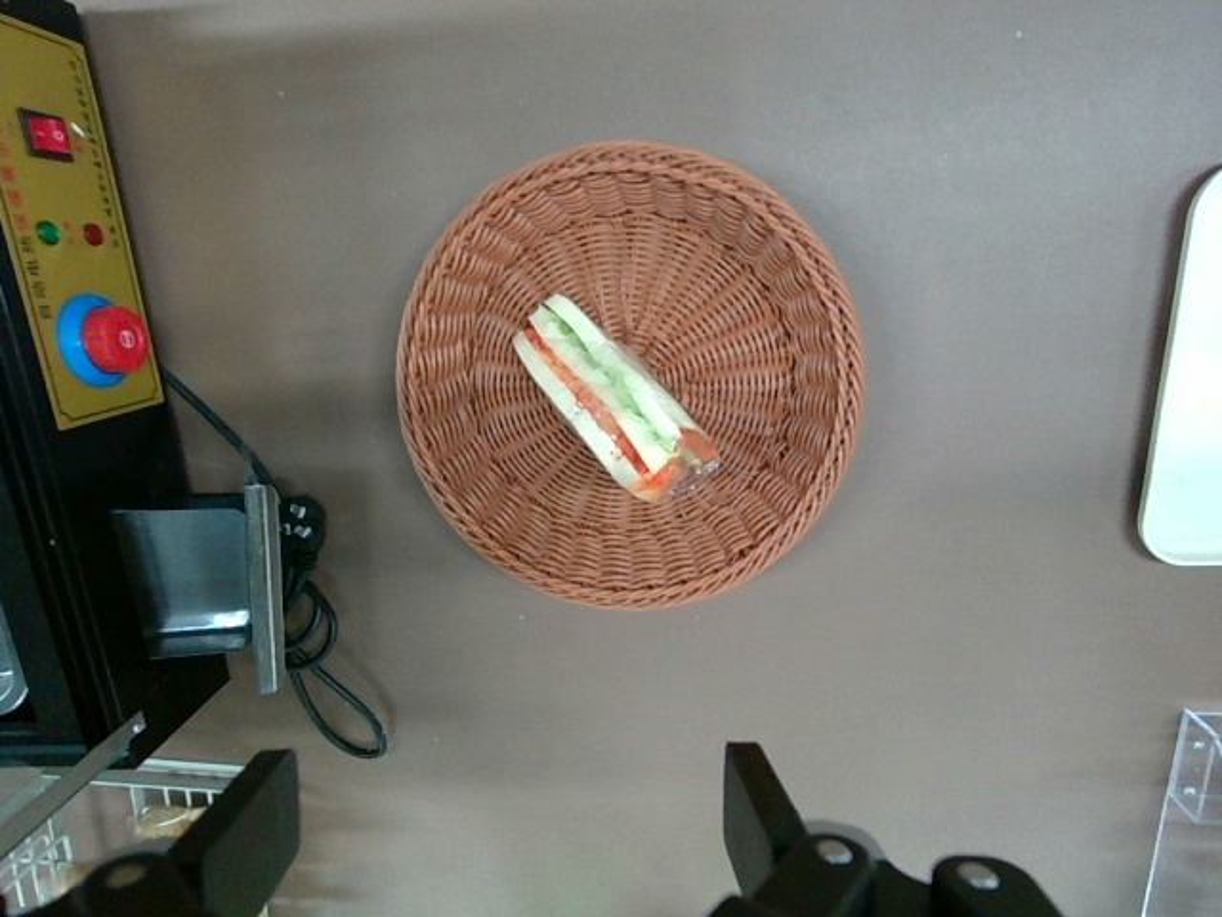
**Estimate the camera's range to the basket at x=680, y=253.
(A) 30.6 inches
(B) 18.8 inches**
(B) 18.8 inches

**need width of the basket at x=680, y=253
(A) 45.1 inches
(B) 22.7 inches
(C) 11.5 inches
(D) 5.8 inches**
(C) 11.5 inches

